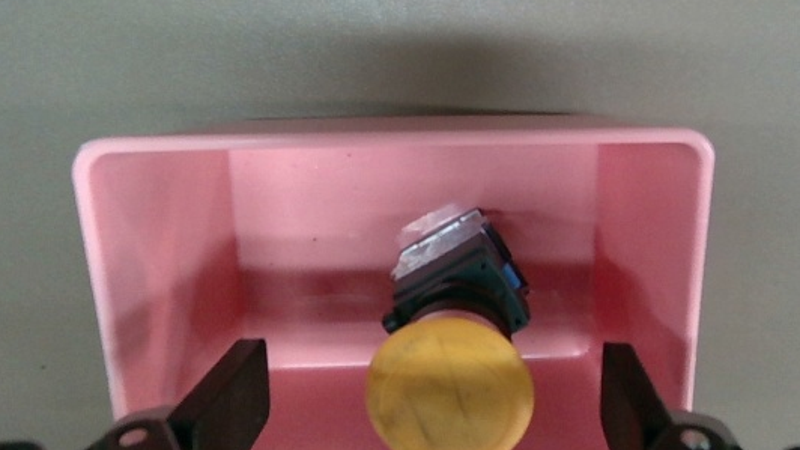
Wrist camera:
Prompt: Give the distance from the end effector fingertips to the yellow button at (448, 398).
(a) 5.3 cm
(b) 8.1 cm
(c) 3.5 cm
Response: (c) 3.5 cm

